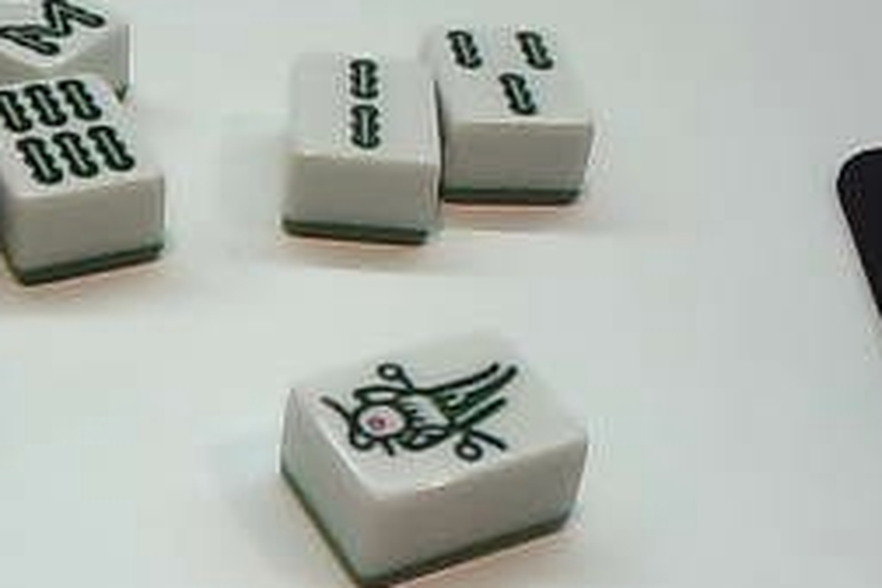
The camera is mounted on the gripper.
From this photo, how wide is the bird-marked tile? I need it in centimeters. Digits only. 4.8
